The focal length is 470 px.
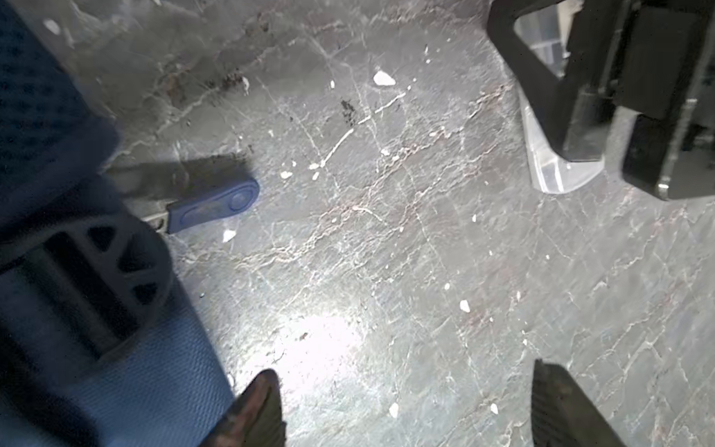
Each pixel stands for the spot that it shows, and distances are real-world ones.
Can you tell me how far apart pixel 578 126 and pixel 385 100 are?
0.079 metres

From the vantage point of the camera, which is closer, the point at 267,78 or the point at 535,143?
the point at 267,78

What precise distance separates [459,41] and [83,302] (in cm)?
15.6

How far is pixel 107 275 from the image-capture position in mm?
116

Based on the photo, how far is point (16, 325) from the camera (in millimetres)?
110

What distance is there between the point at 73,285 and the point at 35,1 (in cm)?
7.8

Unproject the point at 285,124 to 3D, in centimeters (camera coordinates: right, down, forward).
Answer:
(-2.5, -3.4, 16.8)

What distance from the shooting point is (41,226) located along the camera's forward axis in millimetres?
110

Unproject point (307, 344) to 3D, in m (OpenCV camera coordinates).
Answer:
(-0.018, 0.041, 0.190)

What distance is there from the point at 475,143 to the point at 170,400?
143 mm

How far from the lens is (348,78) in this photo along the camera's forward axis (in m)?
0.173

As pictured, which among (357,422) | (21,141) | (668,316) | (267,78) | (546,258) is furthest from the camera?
(668,316)

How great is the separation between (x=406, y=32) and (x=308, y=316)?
0.111 m

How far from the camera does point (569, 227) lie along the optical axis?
0.786 feet

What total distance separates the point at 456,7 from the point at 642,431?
0.911 feet

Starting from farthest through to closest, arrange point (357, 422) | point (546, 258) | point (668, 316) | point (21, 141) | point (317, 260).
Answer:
point (668, 316) → point (546, 258) → point (357, 422) → point (317, 260) → point (21, 141)

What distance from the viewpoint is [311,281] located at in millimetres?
185

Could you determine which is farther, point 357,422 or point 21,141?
point 357,422

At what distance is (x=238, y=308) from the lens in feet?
0.577

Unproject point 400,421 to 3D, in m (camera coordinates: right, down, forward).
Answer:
(0.020, 0.077, 0.216)

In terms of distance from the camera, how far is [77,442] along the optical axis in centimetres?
12.8

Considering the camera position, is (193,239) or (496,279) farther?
(496,279)

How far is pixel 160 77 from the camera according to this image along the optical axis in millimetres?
149
